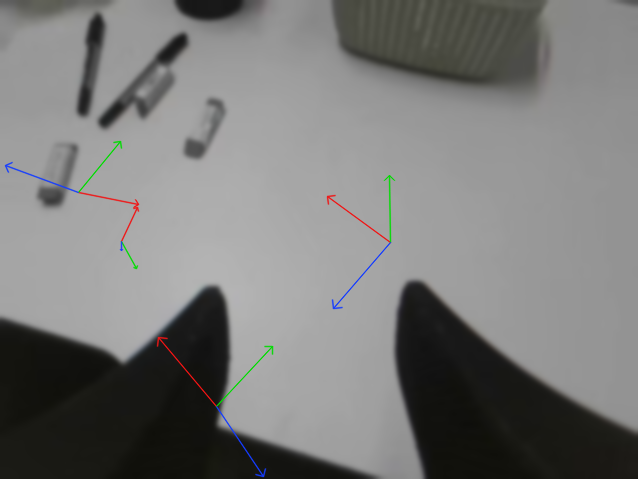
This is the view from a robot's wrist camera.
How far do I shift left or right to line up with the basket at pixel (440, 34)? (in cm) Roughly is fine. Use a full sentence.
In the left-right direction, the basket at pixel (440, 34) is displaced from the claw by 12 centimetres to the right.

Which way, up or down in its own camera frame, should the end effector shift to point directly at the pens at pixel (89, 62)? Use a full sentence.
In the camera picture, the vertical way to aim at the pens at pixel (89, 62) is up.

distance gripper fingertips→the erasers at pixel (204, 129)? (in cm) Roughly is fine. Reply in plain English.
Straight-line range from the fingertips to the erasers at pixel (204, 129): 33 centimetres.

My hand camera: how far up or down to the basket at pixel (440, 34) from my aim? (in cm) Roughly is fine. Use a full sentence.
The gripper's vertical error to the basket at pixel (440, 34), expressed in its own frame, is 4 centimetres up.

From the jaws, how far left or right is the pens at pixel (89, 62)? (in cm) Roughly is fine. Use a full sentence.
The side offset from the fingertips to the pens at pixel (89, 62) works out to 20 centimetres to the left.

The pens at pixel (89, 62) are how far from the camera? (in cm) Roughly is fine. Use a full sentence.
From the lens, the pens at pixel (89, 62) are about 46 centimetres away.

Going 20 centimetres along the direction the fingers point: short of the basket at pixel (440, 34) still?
Yes

